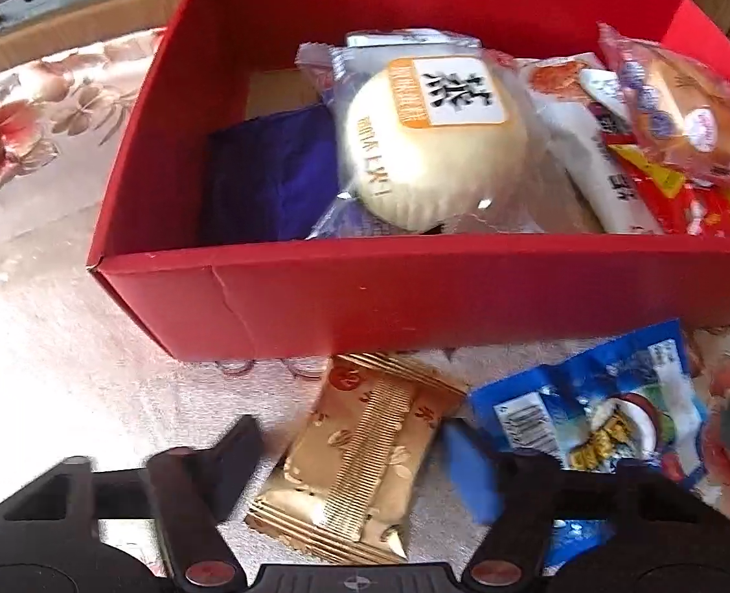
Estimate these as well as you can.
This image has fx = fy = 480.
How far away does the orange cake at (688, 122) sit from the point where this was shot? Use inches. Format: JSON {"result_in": 5.8}
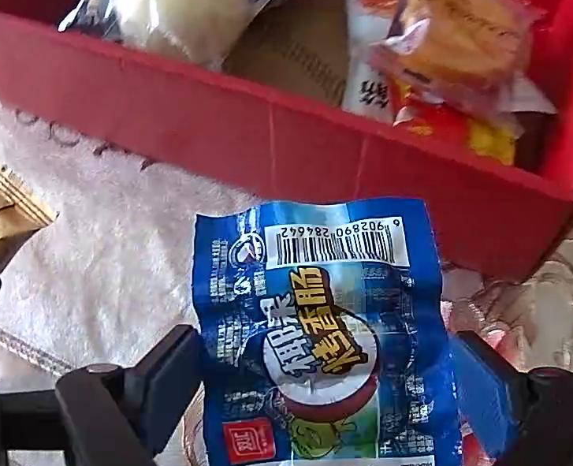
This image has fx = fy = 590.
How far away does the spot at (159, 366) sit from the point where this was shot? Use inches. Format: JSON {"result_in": 4.4}
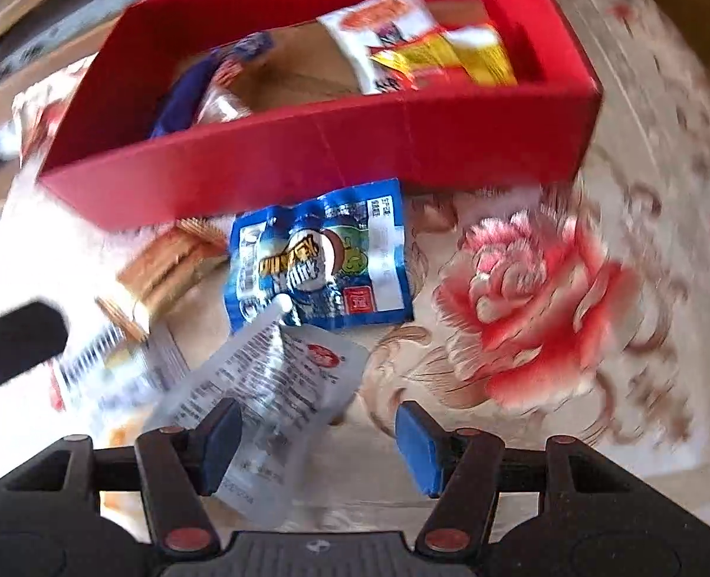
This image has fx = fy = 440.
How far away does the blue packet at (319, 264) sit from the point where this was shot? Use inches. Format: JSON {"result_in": 7.7}
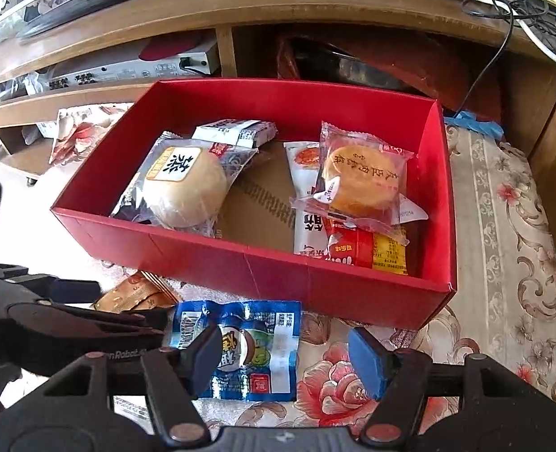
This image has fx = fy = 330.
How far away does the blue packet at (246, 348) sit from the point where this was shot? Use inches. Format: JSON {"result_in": 7.9}
